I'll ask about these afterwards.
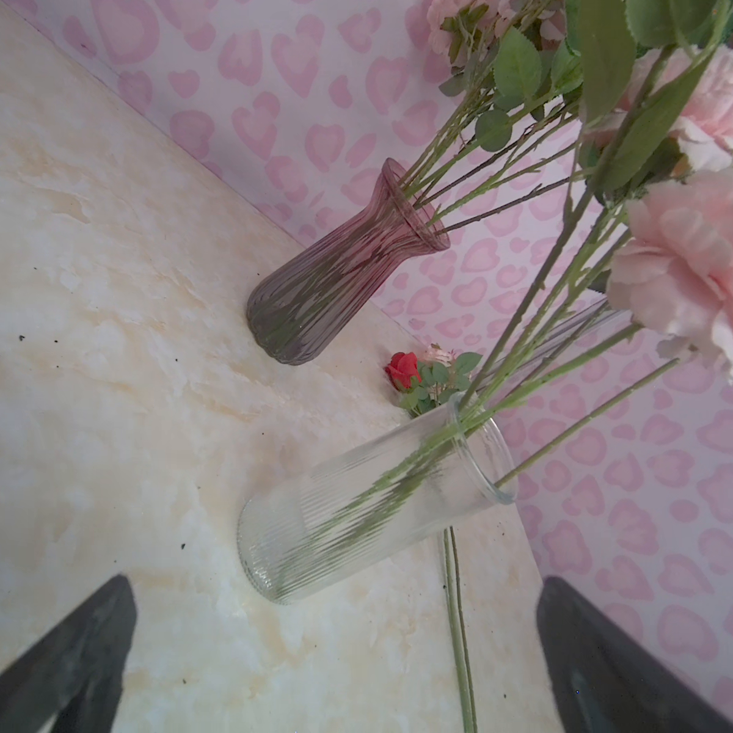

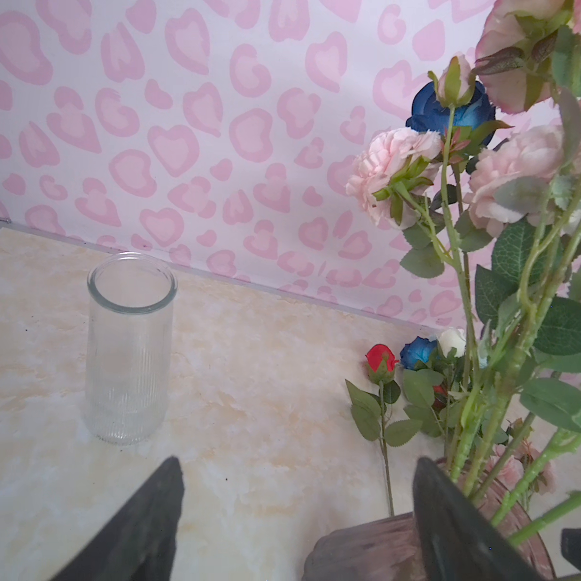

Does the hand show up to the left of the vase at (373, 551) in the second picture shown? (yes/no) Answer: Yes.
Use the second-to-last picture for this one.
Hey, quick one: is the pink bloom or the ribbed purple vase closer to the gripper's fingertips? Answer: pink bloom
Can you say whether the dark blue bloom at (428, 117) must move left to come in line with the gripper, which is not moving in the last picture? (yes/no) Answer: Yes.
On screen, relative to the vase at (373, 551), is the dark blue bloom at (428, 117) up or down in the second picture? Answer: up
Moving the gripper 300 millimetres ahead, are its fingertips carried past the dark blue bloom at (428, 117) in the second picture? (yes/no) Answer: Yes.
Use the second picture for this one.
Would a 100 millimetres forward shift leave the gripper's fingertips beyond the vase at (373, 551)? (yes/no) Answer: Yes.
